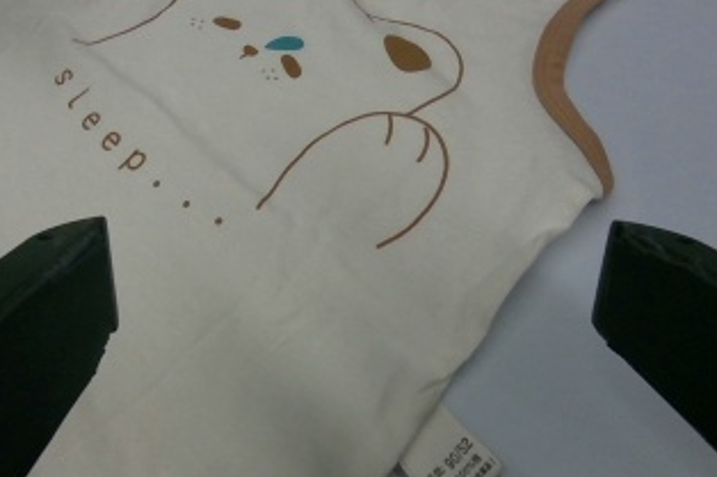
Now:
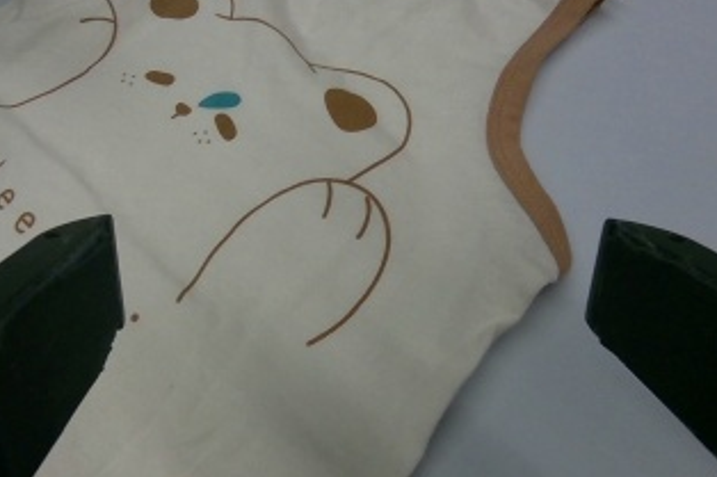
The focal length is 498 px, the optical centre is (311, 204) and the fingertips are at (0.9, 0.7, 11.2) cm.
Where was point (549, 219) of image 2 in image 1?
[594, 148]
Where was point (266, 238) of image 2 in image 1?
[334, 159]
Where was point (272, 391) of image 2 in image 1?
[346, 283]
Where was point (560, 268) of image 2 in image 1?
[604, 187]
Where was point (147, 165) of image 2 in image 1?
[220, 96]
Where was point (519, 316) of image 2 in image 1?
[569, 224]
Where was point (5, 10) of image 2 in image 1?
out of view
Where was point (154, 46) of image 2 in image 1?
out of view
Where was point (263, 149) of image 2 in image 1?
[327, 86]
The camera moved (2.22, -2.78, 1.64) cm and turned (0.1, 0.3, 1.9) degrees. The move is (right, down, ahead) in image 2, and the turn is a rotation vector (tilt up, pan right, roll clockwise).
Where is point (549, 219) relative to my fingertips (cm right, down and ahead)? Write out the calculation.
Same point in image 1: (594, 148)
Lens distortion: small
With the camera's turn undone = (594, 148) rotated by (-0.1, -0.3, -1.9) degrees = (589, 140)
Parallax in y = 140 - 219 = -79 px
Pixels from centre = 140 - 204 = -64 px
Depth = (focal length * move down - pixels from centre * move ahead) / parallax = (498 * (-2.78) - (-64) * 1.64) / (-79) = (-1384.44 - (-104.96)) / (-79) = -1279.48 / (-79) = 16.2 cm
Right of the camera = (x - centre x) * depth / focal length = (549 - 311) * 16.2 / 498 = 7.7 cm
Down from the camera = (y - centre y) * depth / focal length = (219 - 204) * 16.2 / 498 = 0.5 cm
From the fingertips = (right, down, depth) - fingertips = (7.7, 0.5, 16.2) - (0.9, 0.7, 11.2) = (6.8, -0.2, 5.0) cm
Between the fingers? no
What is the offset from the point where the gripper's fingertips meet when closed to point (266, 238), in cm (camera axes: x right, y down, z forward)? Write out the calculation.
Same point in image 1: (334, 159)
Lens distortion: small
With the camera's turn undone = (334, 159) rotated by (-0.1, -0.3, -1.9) degrees = (330, 159)
Parallax in y = 159 - 238 = -79 px
Pixels from centre = 159 - 204 = -45 px
Depth = (focal length * move down - pixels from centre * move ahead) / parallax = (498 * (-2.78) - (-45) * 1.64) / (-79) = (-1384.44 - (-73.8)) / (-79) = -1310.64 / (-79) = 16.6 cm
Right of the camera = (x - centre x) * depth / focal length = (266 - 311) * 16.6 / 498 = -1.5 cm
Down from the camera = (y - centre y) * depth / focal length = (238 - 204) * 16.6 / 498 = 1.1 cm
From the fingertips = (right, down, depth) - fingertips = (-1.5, 1.1, 16.6) - (0.9, 0.7, 11.2) = (-2.4, 0.4, 5.4) cm
Between the fingers? no
